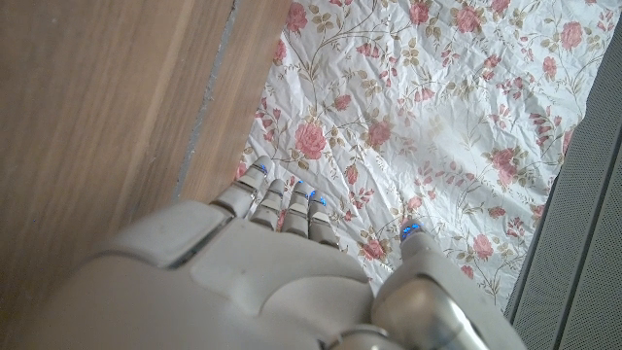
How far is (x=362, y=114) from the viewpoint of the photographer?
21.27 inches

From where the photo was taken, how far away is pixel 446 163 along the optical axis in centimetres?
56.7

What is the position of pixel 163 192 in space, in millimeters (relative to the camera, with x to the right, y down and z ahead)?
(-159, 9, 230)

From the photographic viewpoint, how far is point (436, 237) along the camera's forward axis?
0.577 meters

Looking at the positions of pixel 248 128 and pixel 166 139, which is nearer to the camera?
pixel 166 139

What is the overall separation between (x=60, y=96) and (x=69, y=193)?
0.175 ft

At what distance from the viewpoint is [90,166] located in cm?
13.6

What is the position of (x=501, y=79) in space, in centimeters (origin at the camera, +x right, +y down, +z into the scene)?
(47.4, -24.2, 55.1)

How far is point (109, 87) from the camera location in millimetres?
132

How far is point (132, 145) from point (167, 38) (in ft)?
0.261

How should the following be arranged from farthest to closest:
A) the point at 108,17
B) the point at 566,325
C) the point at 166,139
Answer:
the point at 566,325 > the point at 166,139 > the point at 108,17

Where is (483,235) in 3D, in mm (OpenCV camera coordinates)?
(465, 135, 600)

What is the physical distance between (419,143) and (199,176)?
50.4 cm

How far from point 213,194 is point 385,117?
1.395 ft

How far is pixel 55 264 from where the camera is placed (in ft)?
0.442

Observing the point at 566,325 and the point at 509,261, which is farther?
the point at 566,325

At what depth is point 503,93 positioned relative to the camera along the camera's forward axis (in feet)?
1.829

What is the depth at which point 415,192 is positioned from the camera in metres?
0.572

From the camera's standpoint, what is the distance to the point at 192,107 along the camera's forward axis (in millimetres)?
232

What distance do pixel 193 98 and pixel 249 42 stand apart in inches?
6.15

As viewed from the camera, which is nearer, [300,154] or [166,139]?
[166,139]

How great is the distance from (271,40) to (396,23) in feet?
0.998

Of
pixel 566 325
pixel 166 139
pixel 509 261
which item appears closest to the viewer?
pixel 166 139
